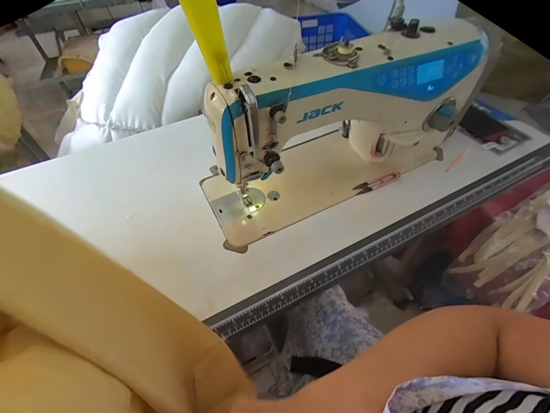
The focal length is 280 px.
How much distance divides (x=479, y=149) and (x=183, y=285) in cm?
62.0

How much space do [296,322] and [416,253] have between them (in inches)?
24.66

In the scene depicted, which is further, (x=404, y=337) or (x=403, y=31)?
(x=403, y=31)

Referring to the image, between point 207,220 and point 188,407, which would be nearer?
point 188,407

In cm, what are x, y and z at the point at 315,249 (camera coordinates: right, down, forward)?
(6.9, 7.3, 47.1)

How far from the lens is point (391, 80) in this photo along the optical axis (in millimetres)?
410

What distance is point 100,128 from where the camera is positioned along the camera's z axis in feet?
2.363

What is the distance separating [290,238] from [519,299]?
21.39 inches

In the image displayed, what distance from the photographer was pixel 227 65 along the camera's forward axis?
0.343m

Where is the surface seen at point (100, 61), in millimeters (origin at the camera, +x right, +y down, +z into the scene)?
(-477, -394, 755)

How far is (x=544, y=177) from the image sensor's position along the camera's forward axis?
28.44 inches

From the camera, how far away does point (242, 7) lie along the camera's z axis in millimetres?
841

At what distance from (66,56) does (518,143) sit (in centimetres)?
189.2

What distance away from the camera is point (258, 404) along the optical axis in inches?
9.56

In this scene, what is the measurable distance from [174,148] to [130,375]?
0.539m

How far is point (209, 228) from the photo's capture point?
478mm

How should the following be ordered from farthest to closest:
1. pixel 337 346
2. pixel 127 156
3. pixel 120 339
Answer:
pixel 127 156
pixel 337 346
pixel 120 339

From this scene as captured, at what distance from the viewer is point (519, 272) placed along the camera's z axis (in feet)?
2.036

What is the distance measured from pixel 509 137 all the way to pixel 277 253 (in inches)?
21.58

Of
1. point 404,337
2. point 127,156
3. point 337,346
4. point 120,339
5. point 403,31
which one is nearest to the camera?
point 120,339

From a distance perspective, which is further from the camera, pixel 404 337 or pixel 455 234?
pixel 455 234

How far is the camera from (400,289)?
3.569 feet

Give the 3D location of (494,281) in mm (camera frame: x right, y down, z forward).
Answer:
(522, 179, 660)
